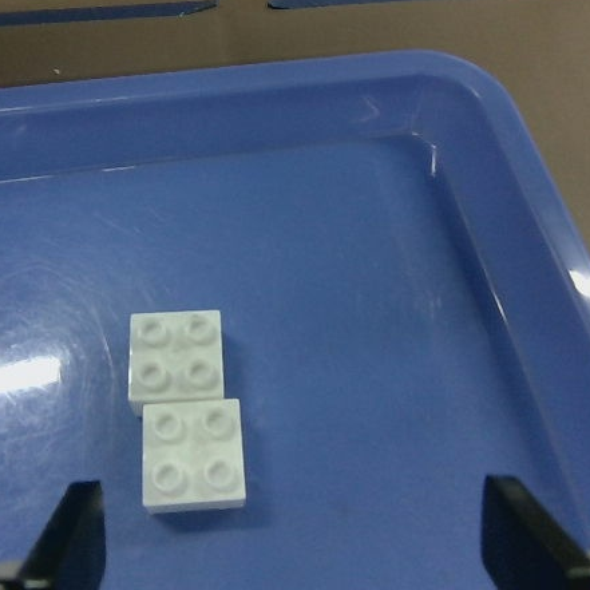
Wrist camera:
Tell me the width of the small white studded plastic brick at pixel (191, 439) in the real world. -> I'd say 32 mm.
